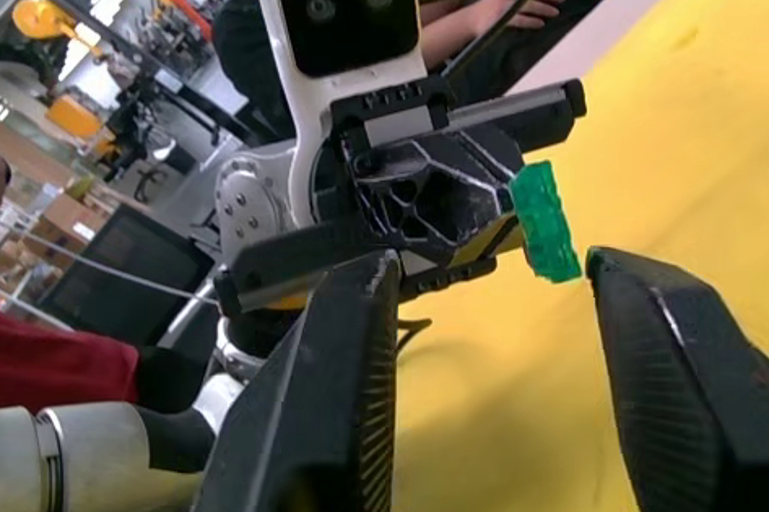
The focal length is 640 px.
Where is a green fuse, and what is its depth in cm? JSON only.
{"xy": [547, 221], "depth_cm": 10.8}
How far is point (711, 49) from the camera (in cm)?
44.5
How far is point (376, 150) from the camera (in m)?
0.174
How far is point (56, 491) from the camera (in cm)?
28.7
